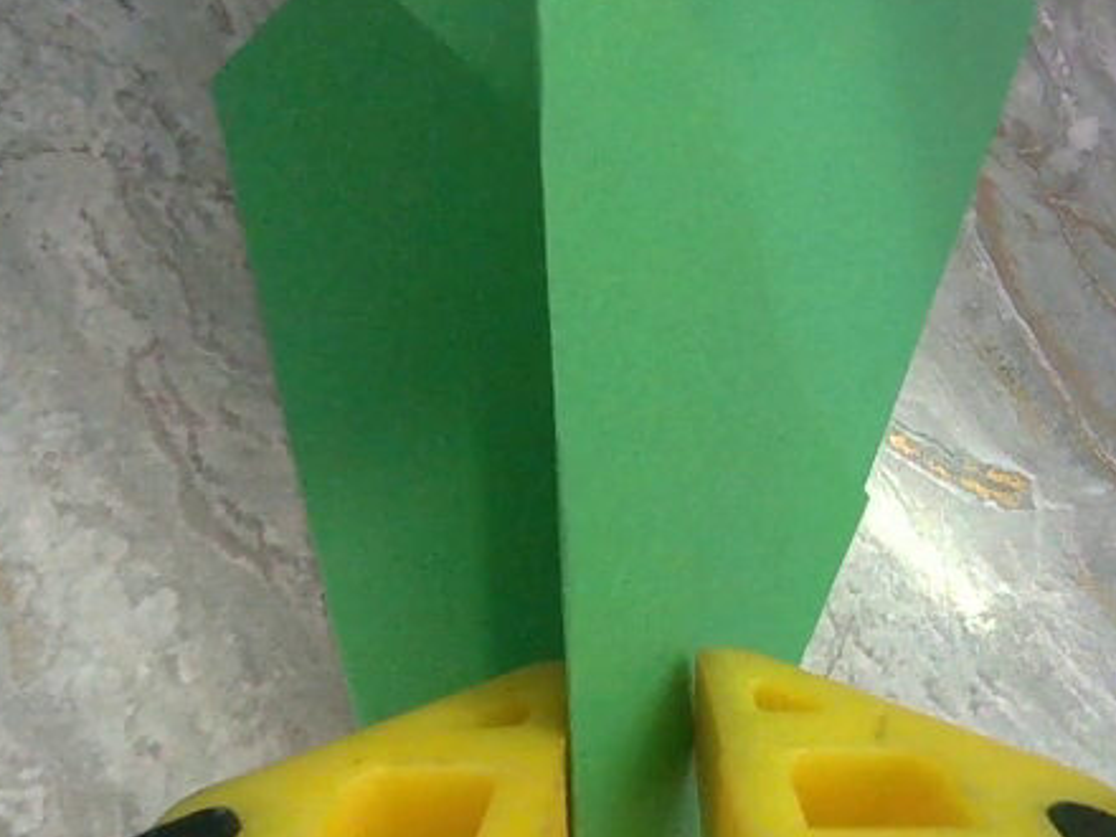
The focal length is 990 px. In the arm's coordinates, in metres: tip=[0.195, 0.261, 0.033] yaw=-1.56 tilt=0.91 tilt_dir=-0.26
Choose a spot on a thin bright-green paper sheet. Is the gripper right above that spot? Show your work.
Thin bright-green paper sheet: at (607, 145)
Where the gripper would land: (646, 705)
Error right in the image ≈ -0.012 m
Error up in the image ≈ 0.043 m
Image right, in the arm's axes = (cos(yaw), sin(yaw)) = (cos(-1.56), sin(-1.56)) = (0.011, -1.000)
Image up, in the arm's axes = (-sin(yaw), cos(yaw)) = (1.000, 0.011)
Move = error right × image right + error up × image up = -0.012 × (0.011, -1.000) + 0.043 × (1.000, 0.011) = (0.043, 0.012) m
Target = tip + move = (0.195, 0.261) + (0.043, 0.012) = (0.238, 0.273) m
Distance to move = √(0.043² + 0.012²) = 0.045 m
Lined up (within 0.02 m)? 0.045 ≥ 0.02, so no
